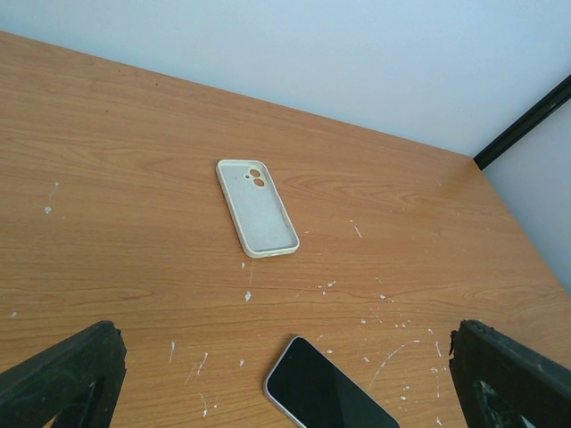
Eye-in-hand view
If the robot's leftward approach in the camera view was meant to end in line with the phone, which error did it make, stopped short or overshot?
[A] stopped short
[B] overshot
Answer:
B
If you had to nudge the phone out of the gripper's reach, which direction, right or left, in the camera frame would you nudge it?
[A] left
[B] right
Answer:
B
